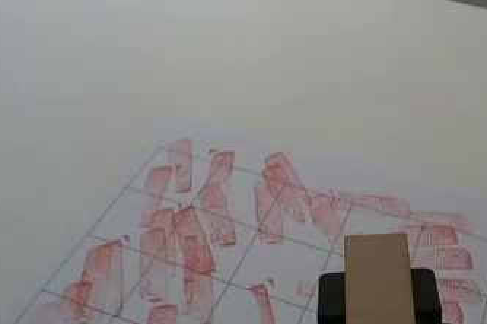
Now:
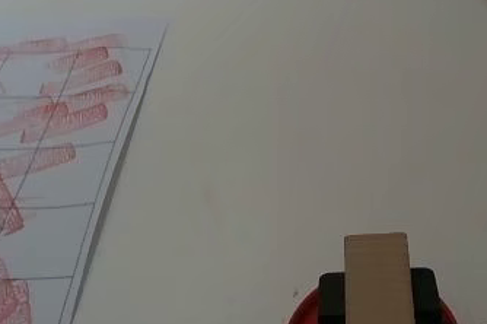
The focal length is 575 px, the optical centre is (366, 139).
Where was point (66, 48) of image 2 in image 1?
[411, 217]
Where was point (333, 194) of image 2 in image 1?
out of view
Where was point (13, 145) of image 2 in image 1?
hidden
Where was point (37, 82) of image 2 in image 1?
hidden
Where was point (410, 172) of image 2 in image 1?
out of view
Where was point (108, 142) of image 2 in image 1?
out of view
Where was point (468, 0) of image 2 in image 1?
out of view
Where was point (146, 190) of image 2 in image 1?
out of view
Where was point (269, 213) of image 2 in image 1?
out of view
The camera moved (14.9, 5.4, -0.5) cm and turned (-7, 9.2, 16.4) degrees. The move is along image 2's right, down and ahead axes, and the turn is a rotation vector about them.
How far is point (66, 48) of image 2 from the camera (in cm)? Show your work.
Match in image 1: (411, 217)
Lens distortion: small
Corrected for the turn = (411, 217) rotated by (7, -9.2, -16.4) degrees = (330, 144)
Parallax in x = 330 - 66 = 264 px
Pixels from centre = 330 - 366 = -36 px
Depth = (focal length · move right - pixels from centre · move ahead) / parallax = (575 · 14.9 - (-36) · (-0.5)) / 264 = (8567.5 - 18) / 264 = 8549.5 / 264 = 32.4 cm
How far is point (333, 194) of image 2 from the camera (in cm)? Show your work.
Match in image 1: out of view, so can't triangulate
Depth by eye ≈ 27.1 cm
